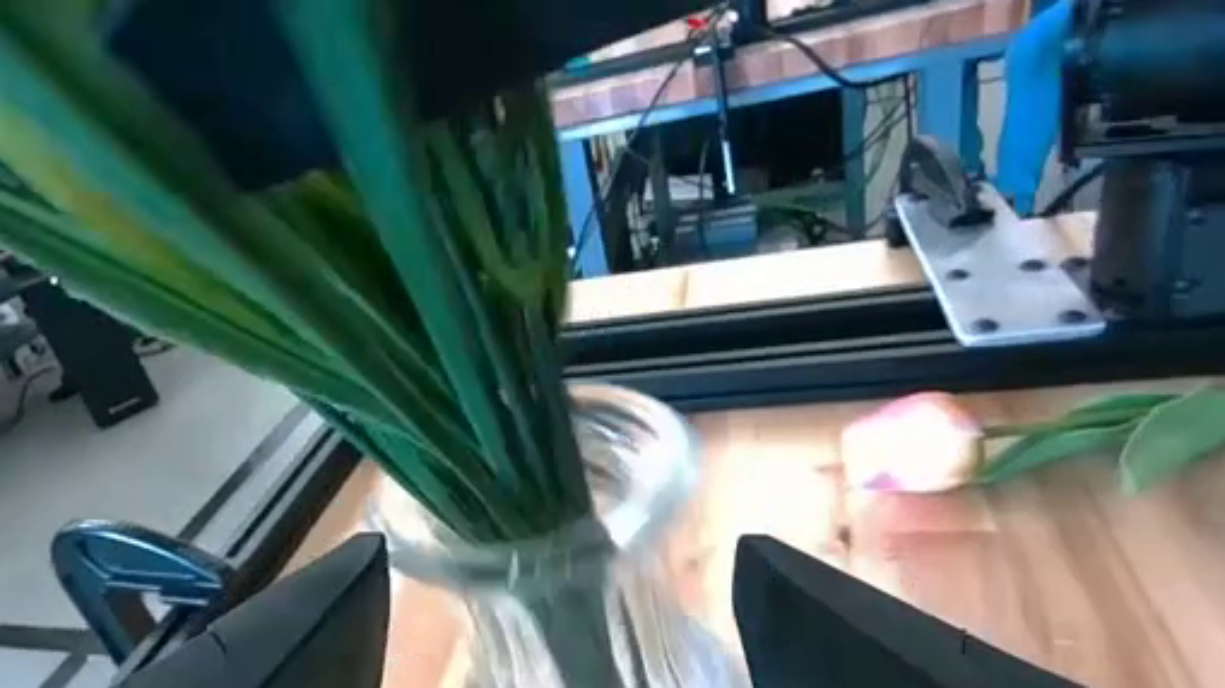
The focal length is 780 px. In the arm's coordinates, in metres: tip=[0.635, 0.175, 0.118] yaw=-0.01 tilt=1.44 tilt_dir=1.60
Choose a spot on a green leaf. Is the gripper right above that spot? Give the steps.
Green leaf: at (1204, 419)
Going straight down, the gripper lands at: (573, 575)
Offset right in the picture ≈ 0.207 m
Offset up in the picture ≈ 0.149 m
Picture right, in the arm's axes = (cos(yaw), sin(yaw)) = (cos(-0.01), sin(-0.01)) = (1.000, -0.010)
Picture up, in the arm's axes = (-sin(yaw), cos(yaw)) = (0.010, 1.000)
Move = offset right × picture right + offset up × picture up = 0.207 × (1.000, -0.010) + 0.149 × (0.010, 1.000) = (0.208, 0.147) m
Target = tip + move = (0.635, 0.175) + (0.208, 0.147) = (0.843, 0.322) m
Length of the move = √(0.208² + 0.147²) = 0.255 m
Lined up (within 0.02 m)? 0.255 ≥ 0.02, so no
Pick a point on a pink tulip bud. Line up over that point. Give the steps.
Pink tulip bud: at (910, 446)
Going straight down, the gripper lands at: (573, 575)
Offset right in the picture ≈ 0.110 m
Offset up in the picture ≈ 0.151 m
Picture right, in the arm's axes = (cos(yaw), sin(yaw)) = (cos(-0.01), sin(-0.01)) = (1.000, -0.010)
Picture up, in the arm's axes = (-sin(yaw), cos(yaw)) = (0.010, 1.000)
Move = offset right × picture right + offset up × picture up = 0.110 × (1.000, -0.010) + 0.151 × (0.010, 1.000) = (0.112, 0.150) m
Target = tip + move = (0.635, 0.175) + (0.112, 0.150) = (0.747, 0.325) m
Length of the move = √(0.112² + 0.150²) = 0.187 m
Already lined up (within 0.02 m)? 0.187 ≥ 0.02, so no
